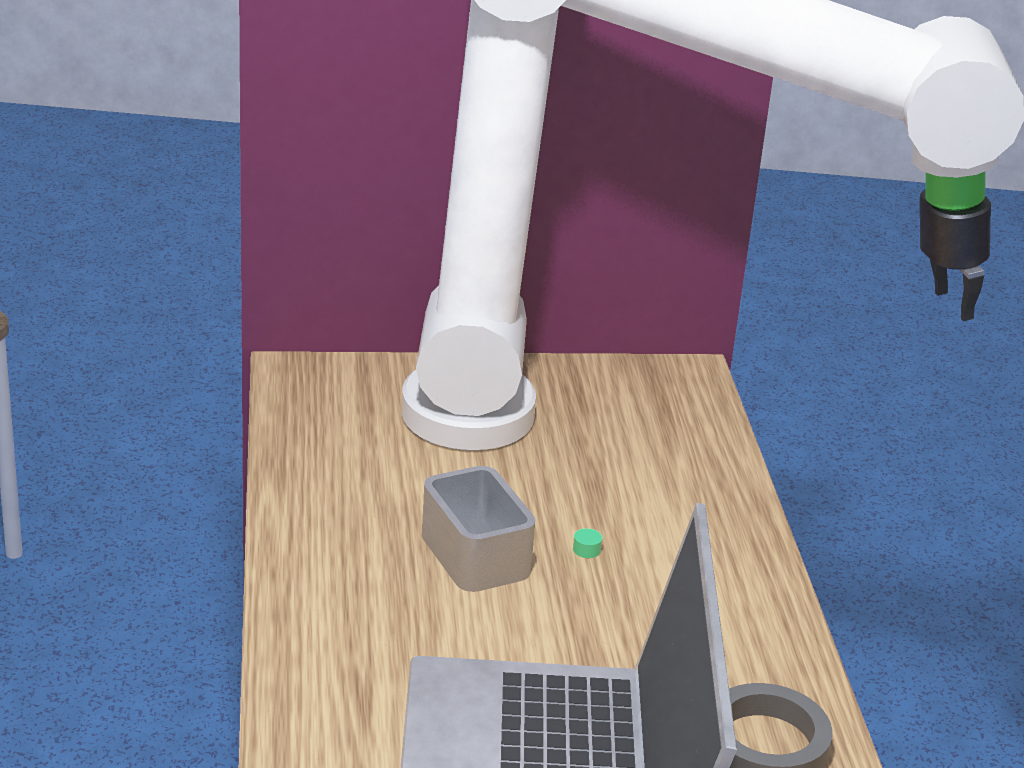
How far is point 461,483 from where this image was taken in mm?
1843

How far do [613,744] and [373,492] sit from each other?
0.43m

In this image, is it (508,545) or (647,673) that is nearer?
(647,673)

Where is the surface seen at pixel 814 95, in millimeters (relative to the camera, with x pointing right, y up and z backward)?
(758, 723, -4785)

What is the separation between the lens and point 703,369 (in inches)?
85.03

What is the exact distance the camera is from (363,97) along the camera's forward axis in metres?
1.98

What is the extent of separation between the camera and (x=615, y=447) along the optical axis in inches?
79.05

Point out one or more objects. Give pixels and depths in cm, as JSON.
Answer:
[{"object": "cap", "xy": [587, 543], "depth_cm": 183.0}]

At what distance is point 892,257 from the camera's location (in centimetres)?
450.8

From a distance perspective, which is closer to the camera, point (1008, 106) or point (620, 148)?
point (1008, 106)

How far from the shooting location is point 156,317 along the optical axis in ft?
13.23

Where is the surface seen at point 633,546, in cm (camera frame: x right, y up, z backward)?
(11.8, -15.8, -185.8)

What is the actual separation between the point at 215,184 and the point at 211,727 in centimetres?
194.8

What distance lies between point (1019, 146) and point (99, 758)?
2.96 metres

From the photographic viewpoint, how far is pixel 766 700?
5.404 feet

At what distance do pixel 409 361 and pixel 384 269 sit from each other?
0.365ft

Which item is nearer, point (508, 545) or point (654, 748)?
point (654, 748)

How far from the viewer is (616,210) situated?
208.2 cm
